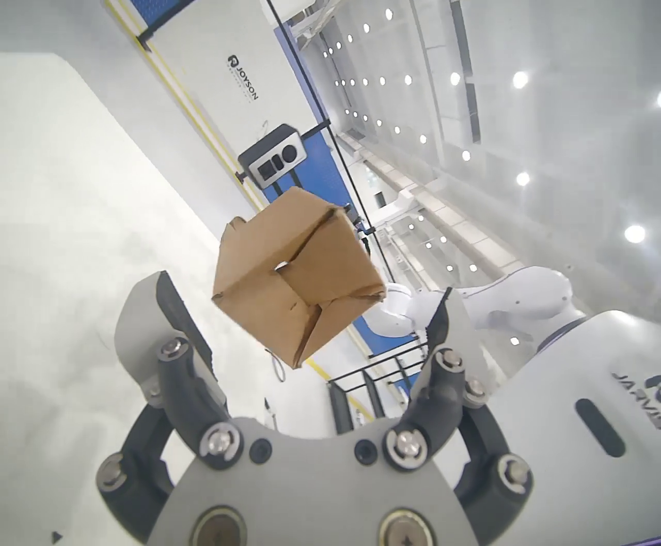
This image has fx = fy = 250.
- How much extra depth does the spot at (244, 120) have over the carton at (296, 277)? Use a full sentence.
- The spot at (244, 120) sits deeper in the scene than the carton at (296, 277), by 2.30 meters.
- The spot at (242, 105) closer than the spot at (223, 372)? (yes/no)
- No
- Who is nearer to the camera, the spot at (571, 188) or the spot at (184, 364)? Use a full sentence.
- The nearer to the camera, of the spot at (571, 188) and the spot at (184, 364), is the spot at (184, 364).
- how far past the spot at (309, 378) is the spot at (324, 131), depth-wise
Use a full sentence.
- The difference in camera distance, the spot at (324, 131) minus the spot at (309, 378), is 0.47 meters.
